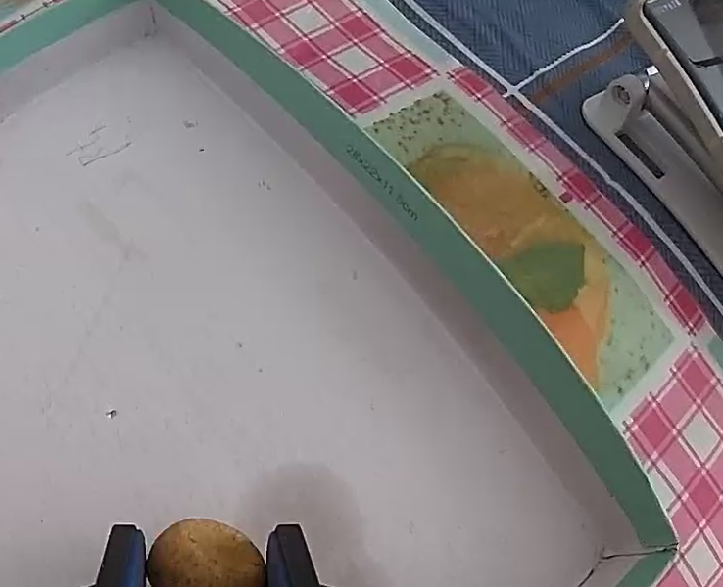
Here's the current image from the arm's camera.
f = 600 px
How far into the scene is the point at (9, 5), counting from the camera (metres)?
about 0.20 m

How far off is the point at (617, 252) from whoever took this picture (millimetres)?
about 185 mm

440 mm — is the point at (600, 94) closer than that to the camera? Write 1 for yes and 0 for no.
1

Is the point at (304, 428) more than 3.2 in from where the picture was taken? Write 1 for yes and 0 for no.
1

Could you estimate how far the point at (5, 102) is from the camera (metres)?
about 0.17 m

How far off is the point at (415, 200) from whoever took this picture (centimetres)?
about 15 cm

